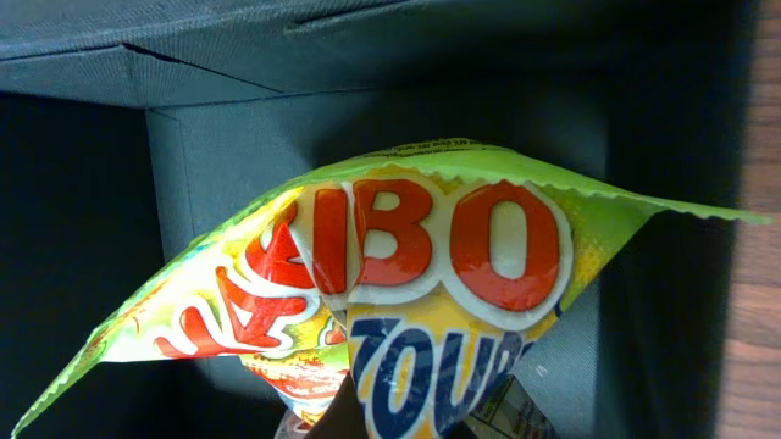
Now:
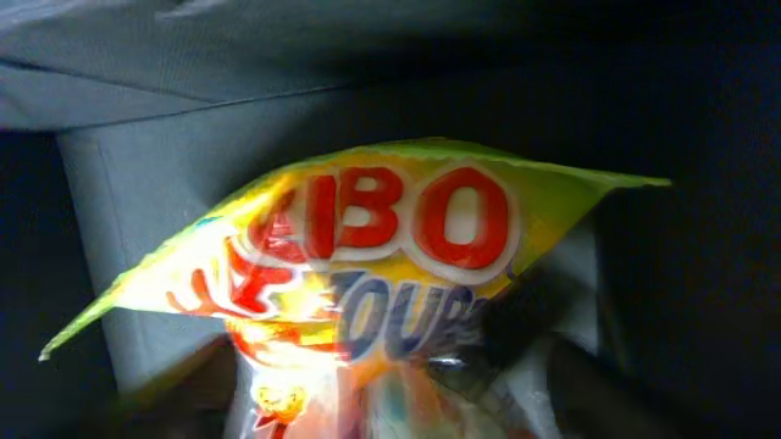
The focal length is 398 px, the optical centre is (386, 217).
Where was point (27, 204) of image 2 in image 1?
[119, 173]
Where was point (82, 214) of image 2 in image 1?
[159, 185]
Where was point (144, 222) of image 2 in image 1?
[212, 195]
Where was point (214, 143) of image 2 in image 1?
[278, 129]
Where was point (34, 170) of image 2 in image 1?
[126, 144]
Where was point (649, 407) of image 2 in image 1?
on the gripper
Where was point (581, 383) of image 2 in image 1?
on the gripper
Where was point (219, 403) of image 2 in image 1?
on the gripper
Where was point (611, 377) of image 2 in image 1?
on the gripper
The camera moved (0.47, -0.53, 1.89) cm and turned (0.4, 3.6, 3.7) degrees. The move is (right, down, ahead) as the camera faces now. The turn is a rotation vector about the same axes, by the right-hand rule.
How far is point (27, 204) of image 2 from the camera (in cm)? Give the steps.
Same point in image 1: (119, 173)
Lens distortion: small
Corrected for the turn = (119, 173) rotated by (-0.4, -3.6, -3.7) degrees = (79, 193)
Disparity in x = 79 − 27 = 52 px
Pixels from centre = 79 − 386 = -307 px
Depth = (focal length × move right − pixels from centre × move ahead) / disparity = (398 × 0.47 − (-307) × 1.89) / 52 = (187.06 − (-580.23)) / 52 = 767.29 / 52 = 14.8 cm
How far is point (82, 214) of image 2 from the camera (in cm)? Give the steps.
Same point in image 1: (159, 185)
Lens distortion: small
Corrected for the turn = (159, 185) rotated by (-0.4, -3.6, -3.7) degrees = (123, 203)
Disparity in x = 123 − 82 = 41 px
Pixels from centre = 123 − 386 = -263 px
Depth = (focal length × move right − pixels from centre × move ahead) / disparity = (398 × 0.47 − (-263) × 1.89) / 41 = (187.06 − (-497.07)) / 41 = 684.13 / 41 = 16.7 cm
